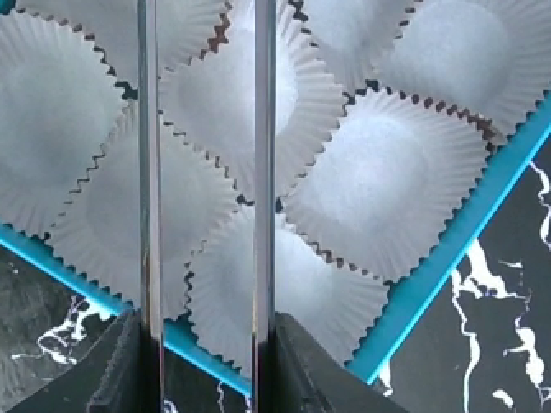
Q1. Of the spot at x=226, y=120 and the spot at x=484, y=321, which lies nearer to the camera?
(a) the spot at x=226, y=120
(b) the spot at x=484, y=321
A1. (a) the spot at x=226, y=120

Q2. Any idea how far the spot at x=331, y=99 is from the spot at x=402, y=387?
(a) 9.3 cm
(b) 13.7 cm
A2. (b) 13.7 cm

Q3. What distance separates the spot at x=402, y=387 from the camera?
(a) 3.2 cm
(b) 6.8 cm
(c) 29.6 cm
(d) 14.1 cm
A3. (c) 29.6 cm

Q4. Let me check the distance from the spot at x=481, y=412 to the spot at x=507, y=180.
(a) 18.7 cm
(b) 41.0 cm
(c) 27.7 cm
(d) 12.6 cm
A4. (d) 12.6 cm

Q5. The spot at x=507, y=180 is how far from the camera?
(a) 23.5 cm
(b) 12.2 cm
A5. (a) 23.5 cm

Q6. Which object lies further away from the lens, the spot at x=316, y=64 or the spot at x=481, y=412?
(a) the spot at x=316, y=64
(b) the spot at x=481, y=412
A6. (b) the spot at x=481, y=412

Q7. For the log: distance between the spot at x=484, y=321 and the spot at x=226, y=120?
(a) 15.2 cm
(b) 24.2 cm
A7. (a) 15.2 cm

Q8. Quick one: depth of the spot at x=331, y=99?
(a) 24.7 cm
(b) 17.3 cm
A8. (a) 24.7 cm

